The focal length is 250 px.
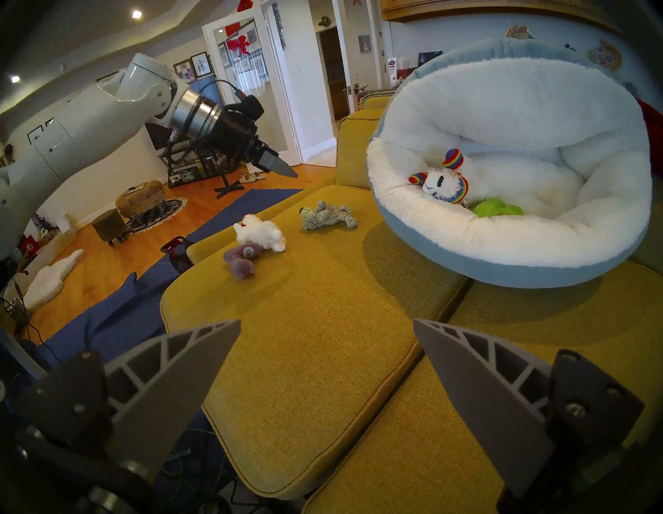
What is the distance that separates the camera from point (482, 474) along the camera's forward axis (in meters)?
0.209

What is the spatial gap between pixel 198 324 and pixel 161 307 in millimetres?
210

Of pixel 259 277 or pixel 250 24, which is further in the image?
pixel 250 24

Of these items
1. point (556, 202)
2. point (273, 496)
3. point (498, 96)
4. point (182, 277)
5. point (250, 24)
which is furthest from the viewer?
point (250, 24)

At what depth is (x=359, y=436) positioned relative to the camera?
1.067ft

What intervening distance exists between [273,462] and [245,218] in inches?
20.11

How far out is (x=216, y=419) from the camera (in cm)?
35.3

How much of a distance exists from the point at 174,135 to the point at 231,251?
268 millimetres

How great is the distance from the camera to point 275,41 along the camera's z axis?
268.1 cm

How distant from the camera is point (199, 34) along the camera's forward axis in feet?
10.795

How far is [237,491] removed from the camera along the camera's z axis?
0.628m

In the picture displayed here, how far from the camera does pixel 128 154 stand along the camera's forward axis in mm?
3762

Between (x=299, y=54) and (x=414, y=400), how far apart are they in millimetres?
3946

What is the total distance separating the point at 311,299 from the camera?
46.0 cm

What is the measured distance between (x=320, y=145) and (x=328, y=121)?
414mm

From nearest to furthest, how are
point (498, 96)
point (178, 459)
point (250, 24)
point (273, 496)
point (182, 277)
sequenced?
point (273, 496)
point (498, 96)
point (182, 277)
point (178, 459)
point (250, 24)

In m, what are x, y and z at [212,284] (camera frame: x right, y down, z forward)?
(-0.267, 0.070, 0.570)

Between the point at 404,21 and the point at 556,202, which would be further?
the point at 404,21

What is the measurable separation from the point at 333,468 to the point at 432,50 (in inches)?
94.85

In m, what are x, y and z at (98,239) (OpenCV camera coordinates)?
(-3.097, -0.188, 2.960)

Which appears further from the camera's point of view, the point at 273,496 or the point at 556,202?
the point at 556,202

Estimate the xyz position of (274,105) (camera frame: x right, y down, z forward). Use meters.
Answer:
(-0.702, -1.955, 3.178)

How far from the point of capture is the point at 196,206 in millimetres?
3056
